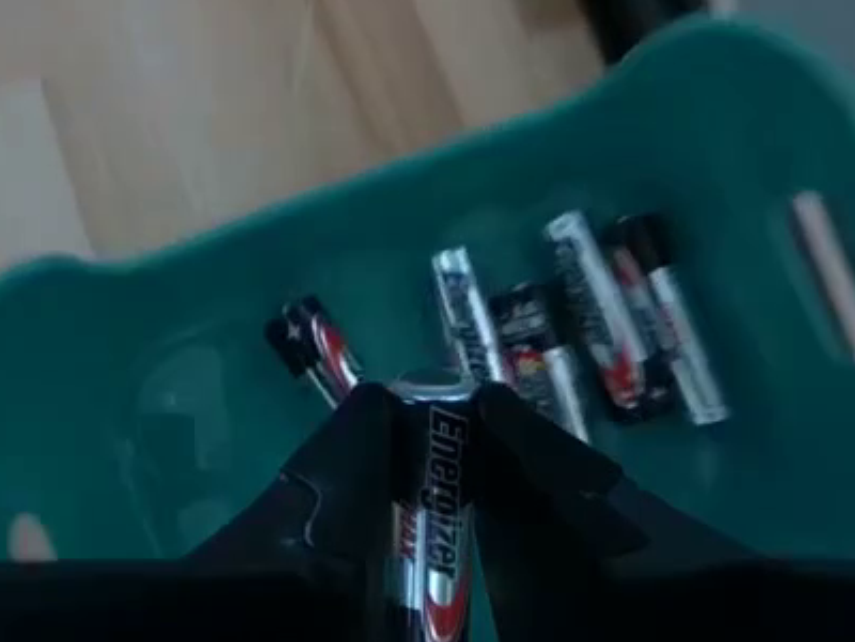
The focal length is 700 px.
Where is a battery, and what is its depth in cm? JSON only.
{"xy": [640, 230], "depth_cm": 15.4}
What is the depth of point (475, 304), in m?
0.15
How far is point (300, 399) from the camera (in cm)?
15.5
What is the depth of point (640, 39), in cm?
16.1
